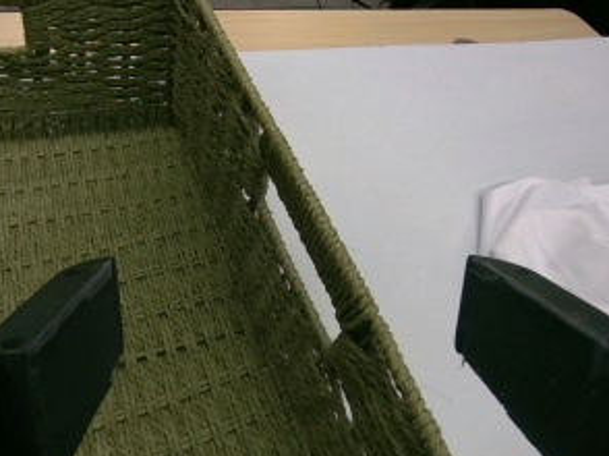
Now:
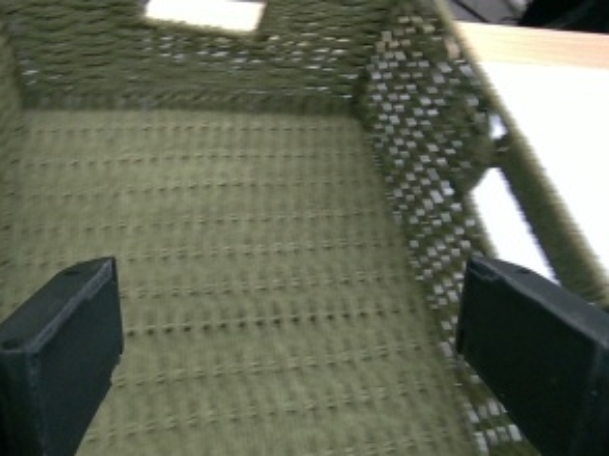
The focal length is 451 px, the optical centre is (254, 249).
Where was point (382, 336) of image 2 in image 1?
[204, 369]
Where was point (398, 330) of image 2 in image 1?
[224, 358]
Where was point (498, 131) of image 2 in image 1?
[259, 131]
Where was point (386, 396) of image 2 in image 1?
[210, 438]
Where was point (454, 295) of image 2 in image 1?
[272, 311]
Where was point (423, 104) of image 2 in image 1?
[210, 107]
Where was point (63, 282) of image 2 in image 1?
on the gripper
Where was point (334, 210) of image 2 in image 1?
[148, 234]
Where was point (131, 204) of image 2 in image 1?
out of view
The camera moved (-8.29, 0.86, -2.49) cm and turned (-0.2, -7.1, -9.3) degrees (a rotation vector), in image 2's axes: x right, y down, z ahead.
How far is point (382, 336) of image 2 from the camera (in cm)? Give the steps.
Same point in image 1: (204, 369)
Lens distortion: small
Without the rotation = (204, 369) rotated by (0.2, 7.1, 9.3) degrees = (241, 361)
Parallax in x = 241 - 382 = -141 px
Pixels from centre = 241 - 254 = -13 px
Depth = (focal length × move right - pixels from centre × move ahead) / parallax = (451 × (-8.29) - (-13) × (-2.49)) / (-141) = (-3738.79 - 32.37) / (-141) = -3771.16 / (-141) = 26.7 cm
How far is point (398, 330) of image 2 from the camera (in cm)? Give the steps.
Same point in image 1: (224, 358)
Lens distortion: small
Without the rotation = (224, 358) rotated by (0.2, 7.1, 9.3) degrees = (263, 354)
Parallax in x = 263 - 398 = -135 px
Pixels from centre = 263 - 254 = 9 px
Depth = (focal length × move right - pixels from centre × move ahead) / parallax = (451 × (-8.29) - 9 × (-2.49)) / (-135) = (-3738.79 - (-22.41)) / (-135) = -3716.38 / (-135) = 27.5 cm
